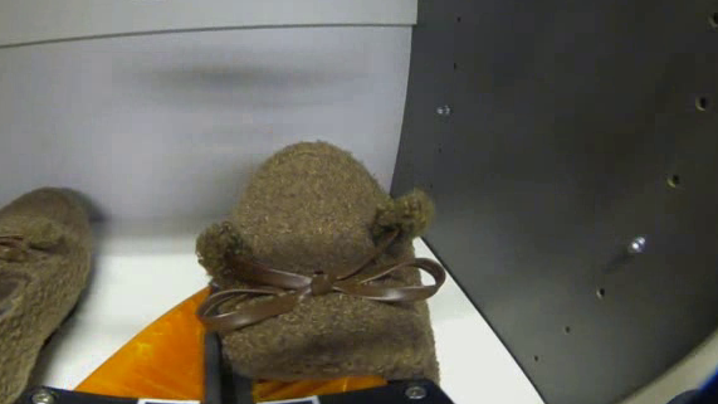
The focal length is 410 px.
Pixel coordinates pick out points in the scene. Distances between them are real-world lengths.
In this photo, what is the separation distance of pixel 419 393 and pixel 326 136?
0.753 feet

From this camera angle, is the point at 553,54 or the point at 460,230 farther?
the point at 460,230

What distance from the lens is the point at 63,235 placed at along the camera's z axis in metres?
0.180

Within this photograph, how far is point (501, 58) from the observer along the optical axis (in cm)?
19.2

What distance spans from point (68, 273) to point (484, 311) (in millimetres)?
233

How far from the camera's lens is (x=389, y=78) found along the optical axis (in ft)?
0.901

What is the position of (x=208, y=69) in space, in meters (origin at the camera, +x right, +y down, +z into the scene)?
(-0.089, -0.091, 0.224)

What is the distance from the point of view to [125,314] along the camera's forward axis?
0.200m

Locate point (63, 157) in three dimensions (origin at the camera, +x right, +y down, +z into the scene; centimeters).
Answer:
(-19.6, -2.7, 22.4)

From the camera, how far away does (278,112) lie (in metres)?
0.260

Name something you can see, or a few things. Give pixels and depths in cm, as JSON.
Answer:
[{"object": "back panel", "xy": [174, 116], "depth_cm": 23.4}, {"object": "white cabinet floor", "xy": [488, 368], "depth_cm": 20.4}]

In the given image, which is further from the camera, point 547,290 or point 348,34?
point 348,34

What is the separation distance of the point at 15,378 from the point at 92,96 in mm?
195

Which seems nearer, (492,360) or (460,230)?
(492,360)

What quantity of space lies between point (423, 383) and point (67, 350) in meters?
0.186

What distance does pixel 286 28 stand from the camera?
22.5cm

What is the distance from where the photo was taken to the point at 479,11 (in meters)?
0.195

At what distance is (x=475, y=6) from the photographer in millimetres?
195
